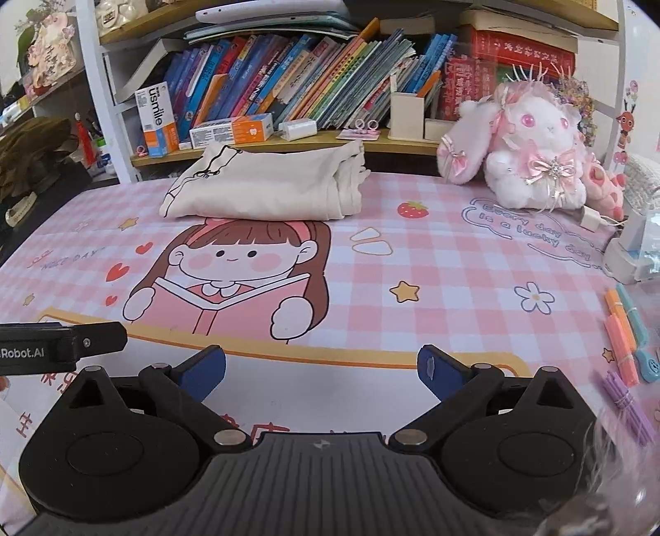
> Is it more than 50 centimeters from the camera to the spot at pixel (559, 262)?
no
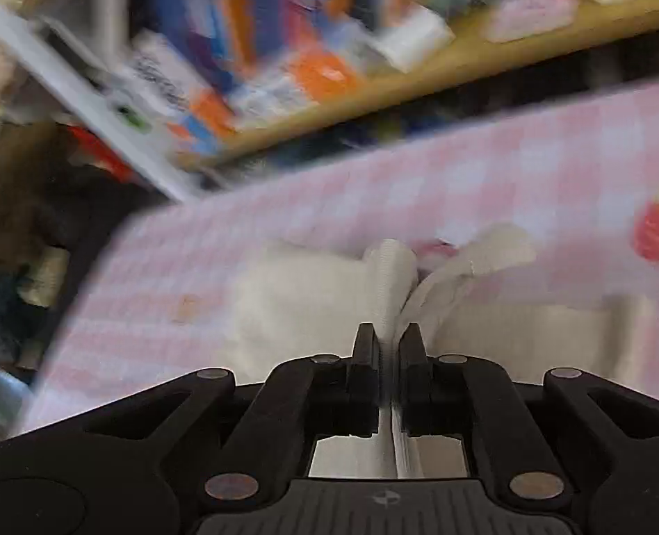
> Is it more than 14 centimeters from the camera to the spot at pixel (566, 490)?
no
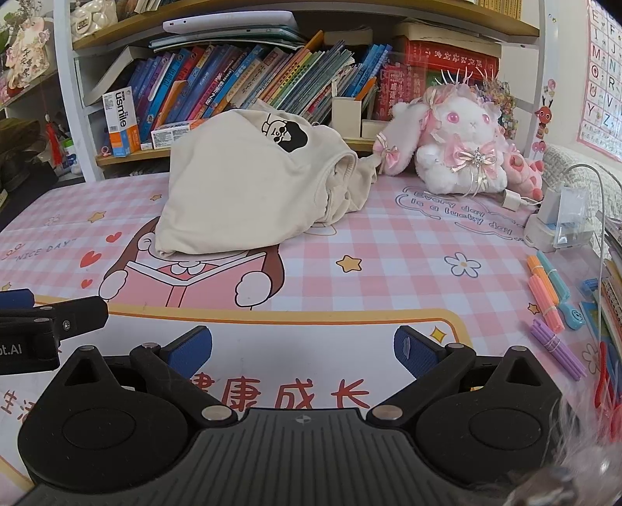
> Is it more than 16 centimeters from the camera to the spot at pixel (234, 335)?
yes
